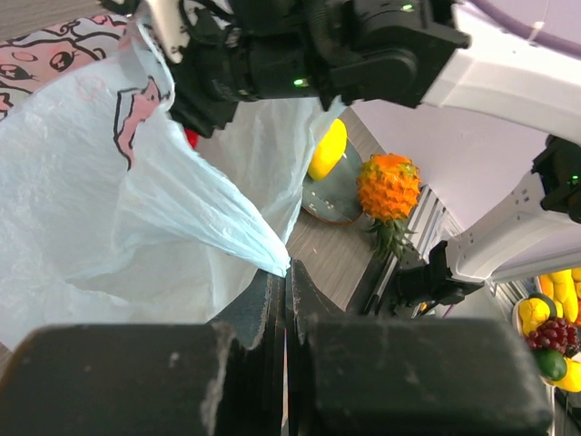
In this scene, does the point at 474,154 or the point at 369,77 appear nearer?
the point at 369,77

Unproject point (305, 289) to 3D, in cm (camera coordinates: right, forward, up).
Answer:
(0.4, 10.5, -2.0)

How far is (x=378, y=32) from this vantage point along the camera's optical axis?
8.69 inches

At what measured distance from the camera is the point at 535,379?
0.031 m

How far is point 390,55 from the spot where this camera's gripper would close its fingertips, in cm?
15.7

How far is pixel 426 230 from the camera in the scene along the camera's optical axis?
2.562 ft

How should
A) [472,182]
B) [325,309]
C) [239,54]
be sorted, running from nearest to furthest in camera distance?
[325,309] < [239,54] < [472,182]

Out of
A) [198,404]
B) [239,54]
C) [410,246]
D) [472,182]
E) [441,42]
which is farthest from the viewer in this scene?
[472,182]

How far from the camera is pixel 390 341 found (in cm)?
3.3

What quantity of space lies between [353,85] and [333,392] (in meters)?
0.243

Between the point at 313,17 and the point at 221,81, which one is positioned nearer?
the point at 313,17

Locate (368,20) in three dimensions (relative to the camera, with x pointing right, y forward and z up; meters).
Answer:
(0.049, 0.224, 0.126)

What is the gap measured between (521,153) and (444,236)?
23.1 cm

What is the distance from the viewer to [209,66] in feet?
0.934

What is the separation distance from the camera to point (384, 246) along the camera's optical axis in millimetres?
633

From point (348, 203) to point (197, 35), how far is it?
0.402 m

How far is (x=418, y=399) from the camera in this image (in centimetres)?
3.0

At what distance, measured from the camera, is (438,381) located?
3.1 cm

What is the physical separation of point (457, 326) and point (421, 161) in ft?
2.812

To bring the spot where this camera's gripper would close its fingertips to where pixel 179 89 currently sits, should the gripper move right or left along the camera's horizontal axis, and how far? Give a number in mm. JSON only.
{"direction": "left", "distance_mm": 88}

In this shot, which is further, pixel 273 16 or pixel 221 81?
pixel 221 81

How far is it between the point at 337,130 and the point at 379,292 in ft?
0.937

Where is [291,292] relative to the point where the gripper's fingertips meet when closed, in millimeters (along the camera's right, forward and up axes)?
(3, -47, -2)

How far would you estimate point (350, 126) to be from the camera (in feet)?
2.453

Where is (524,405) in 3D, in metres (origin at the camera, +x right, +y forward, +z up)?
(0.020, 0.030, -0.016)

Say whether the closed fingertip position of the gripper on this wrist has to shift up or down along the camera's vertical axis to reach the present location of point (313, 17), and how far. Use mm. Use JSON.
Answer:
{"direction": "up", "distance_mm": 147}

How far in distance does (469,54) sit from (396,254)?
1.510 feet
